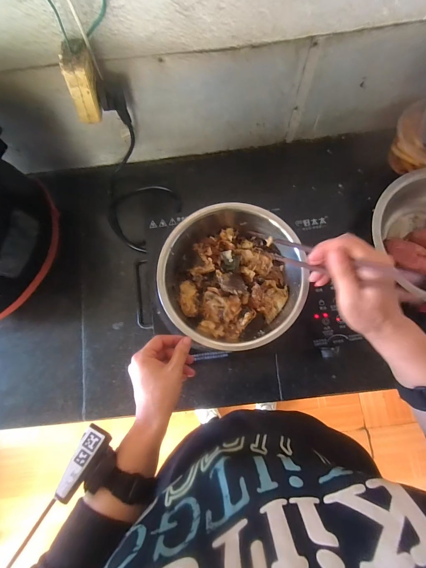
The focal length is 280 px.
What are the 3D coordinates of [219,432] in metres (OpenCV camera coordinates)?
(0.009, 0.213, 0.404)

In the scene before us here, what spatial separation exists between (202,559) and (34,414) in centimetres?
46.8

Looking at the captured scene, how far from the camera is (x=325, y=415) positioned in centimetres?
119.4

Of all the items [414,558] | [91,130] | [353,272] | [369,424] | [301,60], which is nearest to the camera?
[414,558]

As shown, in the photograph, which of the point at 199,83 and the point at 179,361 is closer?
the point at 179,361

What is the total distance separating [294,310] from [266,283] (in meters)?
0.07

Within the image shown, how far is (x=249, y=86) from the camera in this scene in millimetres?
476

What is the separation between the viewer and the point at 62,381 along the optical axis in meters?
0.54

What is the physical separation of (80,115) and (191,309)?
1.122ft

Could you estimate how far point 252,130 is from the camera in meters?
0.58

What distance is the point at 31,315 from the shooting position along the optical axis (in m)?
0.56

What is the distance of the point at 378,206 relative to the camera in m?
0.52

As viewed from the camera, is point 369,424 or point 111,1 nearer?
point 111,1

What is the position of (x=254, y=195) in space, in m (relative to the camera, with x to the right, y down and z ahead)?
(0.092, -0.193, 0.617)

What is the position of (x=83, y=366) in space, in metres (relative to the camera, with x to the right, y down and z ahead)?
(-0.250, 0.160, 0.544)

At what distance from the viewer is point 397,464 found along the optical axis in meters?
1.09

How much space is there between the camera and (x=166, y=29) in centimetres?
38.7

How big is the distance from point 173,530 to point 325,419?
115.4cm

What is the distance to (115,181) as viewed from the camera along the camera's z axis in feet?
2.07

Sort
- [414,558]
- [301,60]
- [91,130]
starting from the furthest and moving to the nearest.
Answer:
[91,130] > [301,60] > [414,558]

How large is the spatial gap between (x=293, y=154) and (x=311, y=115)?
0.261ft

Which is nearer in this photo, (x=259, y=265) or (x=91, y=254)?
(x=259, y=265)

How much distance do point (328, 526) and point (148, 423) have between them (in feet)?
0.67
